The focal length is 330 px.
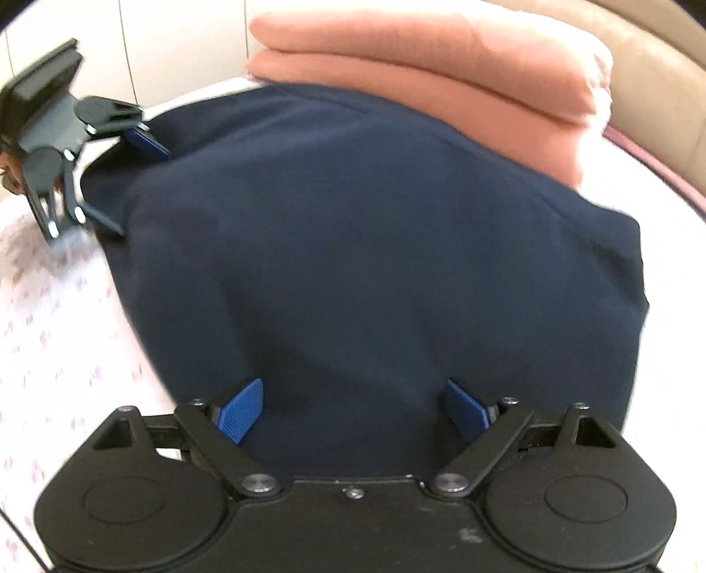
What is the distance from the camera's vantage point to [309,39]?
350 mm

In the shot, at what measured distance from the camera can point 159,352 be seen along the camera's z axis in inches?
6.76

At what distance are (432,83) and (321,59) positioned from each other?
7.35 inches

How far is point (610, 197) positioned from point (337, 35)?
1.456 feet

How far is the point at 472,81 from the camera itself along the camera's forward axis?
0.271m

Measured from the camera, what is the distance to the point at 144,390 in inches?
7.00

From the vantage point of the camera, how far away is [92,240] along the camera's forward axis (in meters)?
0.261

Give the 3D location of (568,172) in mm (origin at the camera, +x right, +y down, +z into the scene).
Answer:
(212, -138, 259)

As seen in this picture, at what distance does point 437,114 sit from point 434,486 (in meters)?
0.362

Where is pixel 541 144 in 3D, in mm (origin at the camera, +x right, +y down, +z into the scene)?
(184, -165, 261)

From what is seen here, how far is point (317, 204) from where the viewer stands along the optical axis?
0.758ft

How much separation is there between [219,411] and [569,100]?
0.355 m

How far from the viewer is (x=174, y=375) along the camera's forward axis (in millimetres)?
161

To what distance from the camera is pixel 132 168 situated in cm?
29.7

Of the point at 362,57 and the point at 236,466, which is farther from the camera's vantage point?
the point at 362,57

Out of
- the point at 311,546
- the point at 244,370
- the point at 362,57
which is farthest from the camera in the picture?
the point at 362,57

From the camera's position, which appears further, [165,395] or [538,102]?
[538,102]
